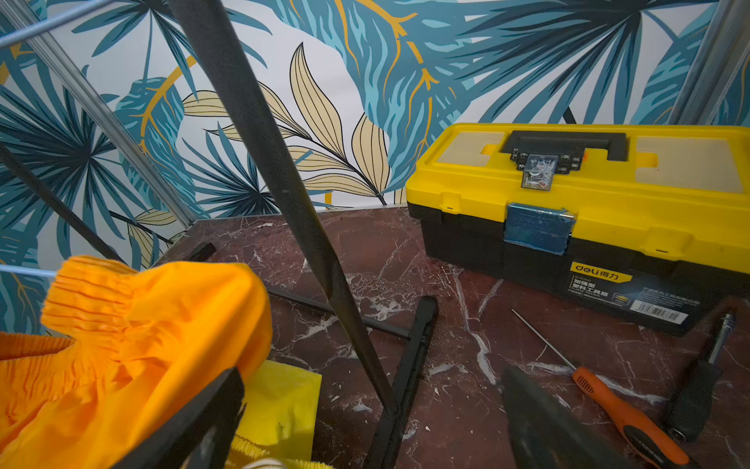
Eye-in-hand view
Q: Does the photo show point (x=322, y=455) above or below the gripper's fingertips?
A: Below
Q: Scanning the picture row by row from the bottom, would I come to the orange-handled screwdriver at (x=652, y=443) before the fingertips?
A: Yes
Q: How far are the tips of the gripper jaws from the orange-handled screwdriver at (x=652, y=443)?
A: 32.0 cm
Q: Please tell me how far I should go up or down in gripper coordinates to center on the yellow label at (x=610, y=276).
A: 9.3 cm down
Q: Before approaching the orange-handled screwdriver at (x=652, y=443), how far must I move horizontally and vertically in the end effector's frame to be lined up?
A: 25.6 cm right, 17.9 cm down
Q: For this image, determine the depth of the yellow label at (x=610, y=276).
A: 30.6 cm
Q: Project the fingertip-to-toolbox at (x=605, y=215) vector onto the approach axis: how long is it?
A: 18.3 cm
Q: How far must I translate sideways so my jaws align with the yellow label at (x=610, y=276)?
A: 28.0 cm right
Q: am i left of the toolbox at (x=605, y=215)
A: Yes
